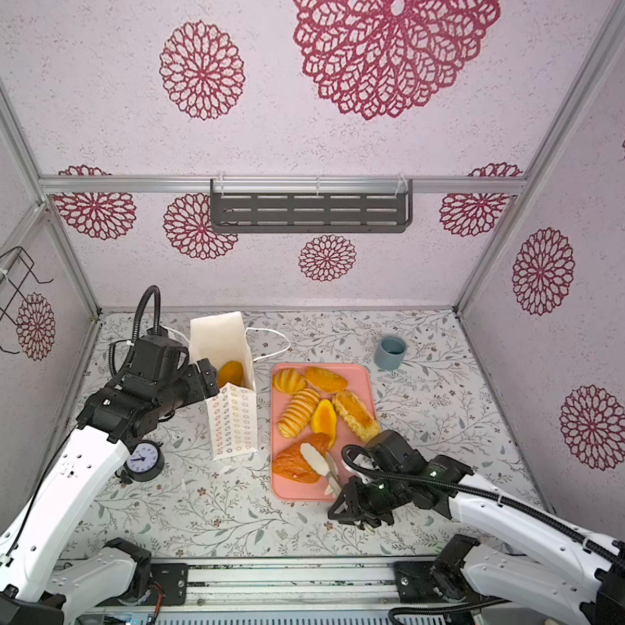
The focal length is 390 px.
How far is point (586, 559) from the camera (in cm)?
43.8
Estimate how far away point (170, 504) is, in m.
0.856
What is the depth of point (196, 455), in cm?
92.9
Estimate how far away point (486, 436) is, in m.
0.962
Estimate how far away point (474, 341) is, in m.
1.227
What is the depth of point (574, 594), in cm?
49.2
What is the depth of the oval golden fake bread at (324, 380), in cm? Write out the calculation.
Actual size ~ 11.3 cm
Edges: (304, 373), (345, 388)
Size in the image = sqrt((345 - 304)**2 + (388 - 373)**2) = 44 px
Distance = focal length * actual size / size in the image = 390 * 11.3 / 44 = 100.2 cm
